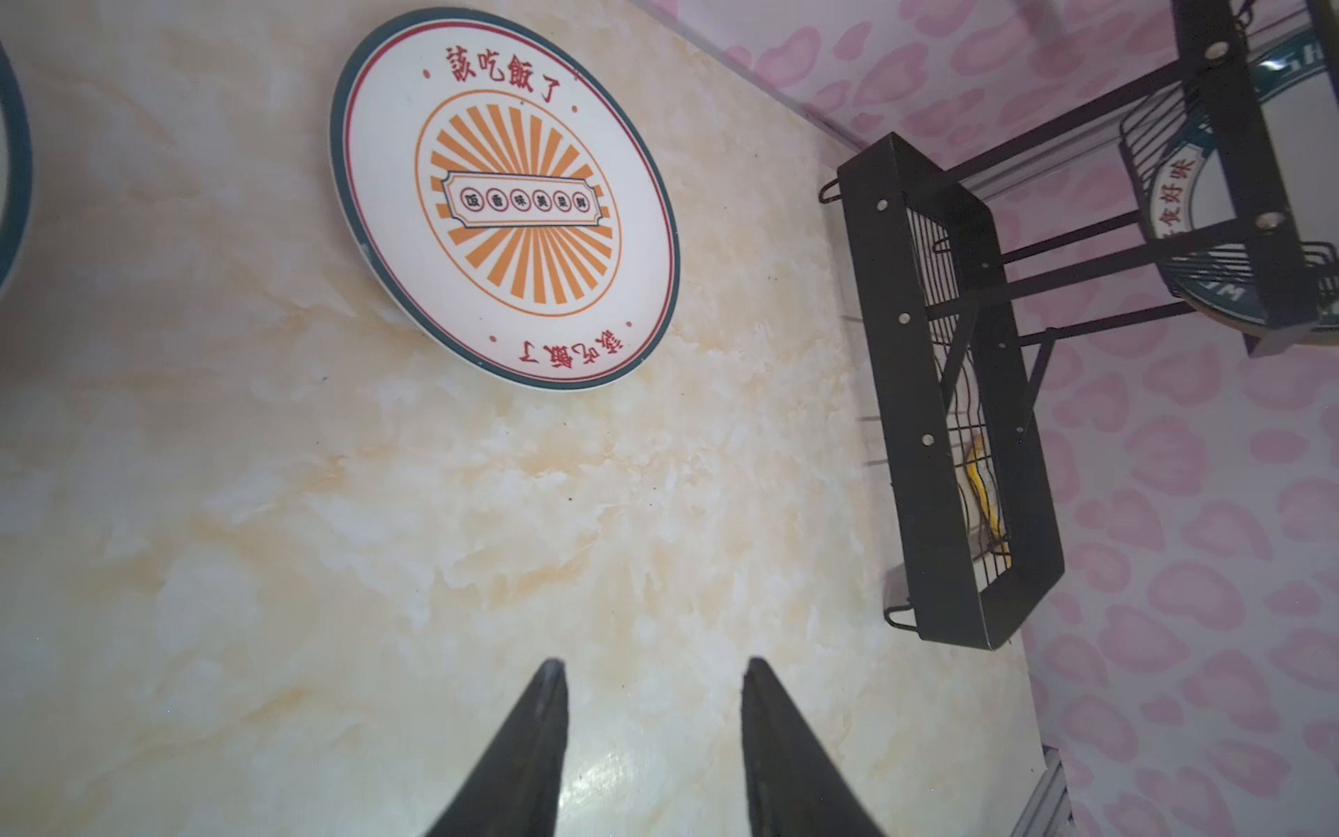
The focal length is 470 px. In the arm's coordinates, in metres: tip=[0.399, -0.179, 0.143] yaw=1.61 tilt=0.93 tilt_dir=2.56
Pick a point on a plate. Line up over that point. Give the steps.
Plate: at (499, 184)
Where the gripper would land: (447, 615)
Gap right in the picture ≈ 0.006 m
Gap up in the picture ≈ 0.195 m
Picture right, in the arm's axes = (cos(yaw), sin(yaw)) = (cos(1.61), sin(1.61)) = (-0.039, 0.999)
Picture up, in the arm's axes = (-sin(yaw), cos(yaw)) = (-0.999, -0.039)
Move = gap right × picture right + gap up × picture up = 0.006 × (-0.039, 0.999) + 0.195 × (-0.999, -0.039) = (-0.195, -0.002) m
Goal = tip + move = (0.399, -0.179) + (-0.195, -0.002) = (0.204, -0.181) m
Distance to move = √((-0.195)² + (-0.002)²) = 0.195 m
Already lined up (within 0.02 m)? 0.195 ≥ 0.02, so no
